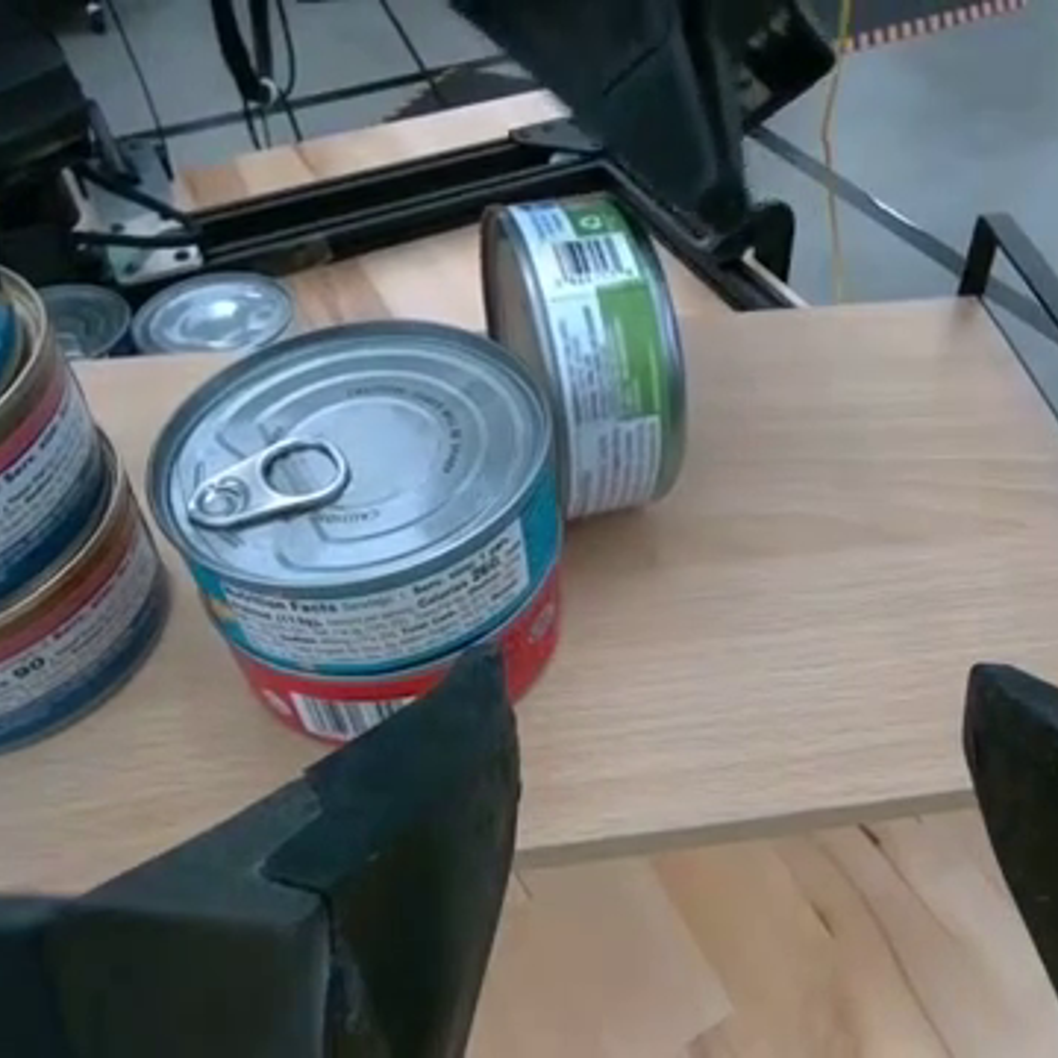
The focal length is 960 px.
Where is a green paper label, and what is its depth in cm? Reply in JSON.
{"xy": [586, 351], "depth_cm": 22.6}
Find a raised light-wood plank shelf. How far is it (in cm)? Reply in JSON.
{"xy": [889, 636], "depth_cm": 25.4}
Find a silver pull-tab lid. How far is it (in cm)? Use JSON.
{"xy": [362, 515], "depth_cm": 19.3}
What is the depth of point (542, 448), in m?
0.209
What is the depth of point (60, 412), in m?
0.203
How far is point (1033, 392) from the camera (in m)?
0.324
